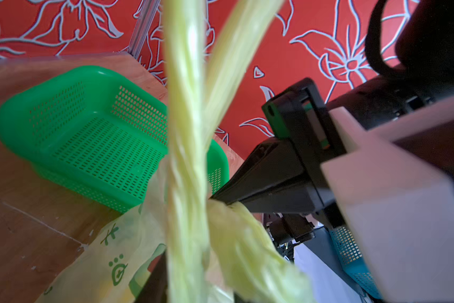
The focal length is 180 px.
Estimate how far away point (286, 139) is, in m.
0.127
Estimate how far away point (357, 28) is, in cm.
49.9
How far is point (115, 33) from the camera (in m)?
0.598
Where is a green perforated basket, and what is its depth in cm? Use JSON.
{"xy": [85, 124], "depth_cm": 38.7}
